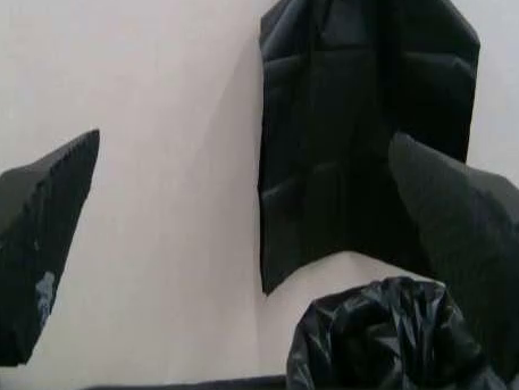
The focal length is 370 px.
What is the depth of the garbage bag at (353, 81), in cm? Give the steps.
Physical size ~ 26.1 cm
Opposite edges: (264, 80), (475, 83)
Apparent size = sqrt((475 - 264)**2 + (83 - 80)**2) = 211 px
Distance = focal length * physical size / apparent size = 370 * 26.1 / 211 = 45.8 cm
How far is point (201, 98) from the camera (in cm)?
49.0
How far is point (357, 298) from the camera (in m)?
0.38
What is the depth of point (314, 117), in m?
0.48
